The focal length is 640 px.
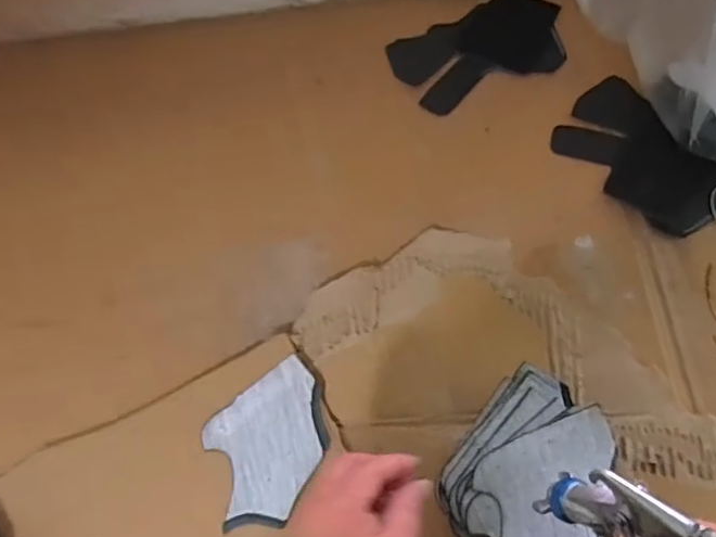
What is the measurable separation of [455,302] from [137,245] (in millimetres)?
336

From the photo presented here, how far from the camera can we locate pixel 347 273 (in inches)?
23.96

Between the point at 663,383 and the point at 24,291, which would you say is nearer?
the point at 663,383

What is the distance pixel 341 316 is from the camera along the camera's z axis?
597mm

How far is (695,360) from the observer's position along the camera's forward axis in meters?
0.539

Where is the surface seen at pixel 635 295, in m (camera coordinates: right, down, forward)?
(0.263, 0.026, 0.568)

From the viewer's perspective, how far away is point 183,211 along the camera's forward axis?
705mm

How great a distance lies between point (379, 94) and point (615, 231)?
0.297 metres

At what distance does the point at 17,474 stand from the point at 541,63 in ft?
2.130

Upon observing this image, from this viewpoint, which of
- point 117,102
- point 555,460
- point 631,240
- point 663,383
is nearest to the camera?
point 555,460

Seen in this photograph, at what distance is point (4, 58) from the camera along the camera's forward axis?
2.769 ft

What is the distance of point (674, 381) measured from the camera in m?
0.535

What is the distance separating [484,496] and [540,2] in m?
0.578

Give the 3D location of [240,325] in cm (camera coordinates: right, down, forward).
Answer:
(-10.8, 5.5, 63.4)

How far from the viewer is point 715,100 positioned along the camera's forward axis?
56.6 cm

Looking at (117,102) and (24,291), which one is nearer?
(24,291)

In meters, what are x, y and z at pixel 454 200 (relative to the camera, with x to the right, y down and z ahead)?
(0.100, -0.070, 0.645)

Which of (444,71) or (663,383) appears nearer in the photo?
(663,383)

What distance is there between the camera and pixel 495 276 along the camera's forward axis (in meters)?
0.594

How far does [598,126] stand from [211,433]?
1.585ft

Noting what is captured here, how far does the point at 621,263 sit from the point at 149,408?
458 millimetres

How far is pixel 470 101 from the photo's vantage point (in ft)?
2.259

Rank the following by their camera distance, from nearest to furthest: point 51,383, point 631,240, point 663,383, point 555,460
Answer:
point 555,460 < point 663,383 < point 631,240 < point 51,383
